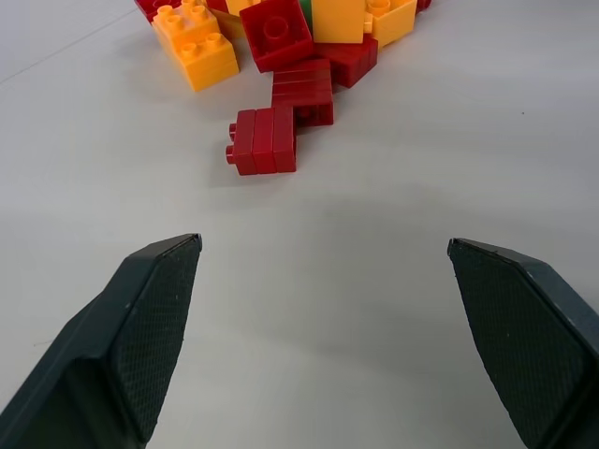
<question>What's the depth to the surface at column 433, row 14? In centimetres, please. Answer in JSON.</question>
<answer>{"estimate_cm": 24.5}</answer>
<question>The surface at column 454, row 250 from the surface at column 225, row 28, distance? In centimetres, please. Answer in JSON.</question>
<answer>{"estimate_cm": 22.7}</answer>
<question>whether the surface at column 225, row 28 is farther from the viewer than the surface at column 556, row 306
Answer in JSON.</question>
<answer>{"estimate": true}</answer>
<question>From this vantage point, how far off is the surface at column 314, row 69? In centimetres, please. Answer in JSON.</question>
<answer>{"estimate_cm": 20.3}</answer>
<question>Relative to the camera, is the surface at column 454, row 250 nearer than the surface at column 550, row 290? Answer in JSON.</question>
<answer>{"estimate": false}</answer>
